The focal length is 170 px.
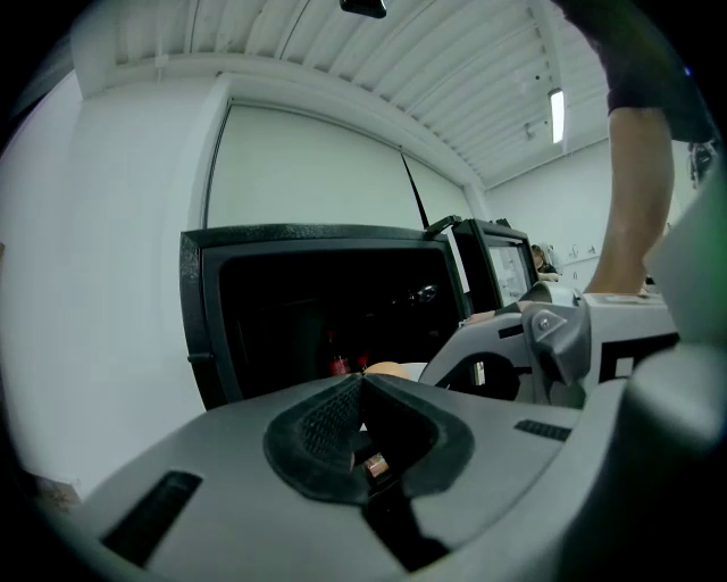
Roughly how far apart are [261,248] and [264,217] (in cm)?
81.1

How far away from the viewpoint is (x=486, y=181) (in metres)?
2.987

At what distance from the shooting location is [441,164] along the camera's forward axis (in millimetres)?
2134

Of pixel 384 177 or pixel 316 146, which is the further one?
pixel 384 177

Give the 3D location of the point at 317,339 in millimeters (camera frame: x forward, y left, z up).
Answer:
(449, 124, -138)

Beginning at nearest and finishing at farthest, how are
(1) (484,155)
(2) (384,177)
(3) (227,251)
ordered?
1. (3) (227,251)
2. (2) (384,177)
3. (1) (484,155)

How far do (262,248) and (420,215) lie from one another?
5.936 ft

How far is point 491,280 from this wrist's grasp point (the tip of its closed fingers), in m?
0.227

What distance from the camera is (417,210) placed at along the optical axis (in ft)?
5.367

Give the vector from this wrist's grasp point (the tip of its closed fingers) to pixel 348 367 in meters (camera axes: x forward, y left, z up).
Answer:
(0.311, 0.046, -0.153)

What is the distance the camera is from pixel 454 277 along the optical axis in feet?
0.922

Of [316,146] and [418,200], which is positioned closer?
[316,146]

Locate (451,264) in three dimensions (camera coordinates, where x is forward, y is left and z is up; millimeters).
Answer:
(284, -158, 44)

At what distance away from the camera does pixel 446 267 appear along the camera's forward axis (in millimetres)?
277

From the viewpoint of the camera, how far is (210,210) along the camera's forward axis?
614 millimetres

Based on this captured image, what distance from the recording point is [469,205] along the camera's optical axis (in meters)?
2.779

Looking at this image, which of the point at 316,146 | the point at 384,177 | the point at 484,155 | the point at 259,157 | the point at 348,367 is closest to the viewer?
the point at 348,367

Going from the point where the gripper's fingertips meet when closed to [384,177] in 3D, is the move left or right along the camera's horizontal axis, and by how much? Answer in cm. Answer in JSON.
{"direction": "right", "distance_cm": 19.4}

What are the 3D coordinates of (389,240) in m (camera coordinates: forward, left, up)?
(0.223, -0.035, 0.065)

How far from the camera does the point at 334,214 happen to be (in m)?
1.032

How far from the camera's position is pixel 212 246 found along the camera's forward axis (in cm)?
12.4

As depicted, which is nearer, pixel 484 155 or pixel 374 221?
pixel 374 221

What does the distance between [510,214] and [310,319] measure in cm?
440.2

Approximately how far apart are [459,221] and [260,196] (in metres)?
0.957

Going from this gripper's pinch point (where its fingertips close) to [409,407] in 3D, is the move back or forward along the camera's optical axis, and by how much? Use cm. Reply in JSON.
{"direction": "back", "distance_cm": 4.2}

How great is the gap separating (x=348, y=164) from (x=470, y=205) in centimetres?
275.0

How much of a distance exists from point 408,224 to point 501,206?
324.4 centimetres
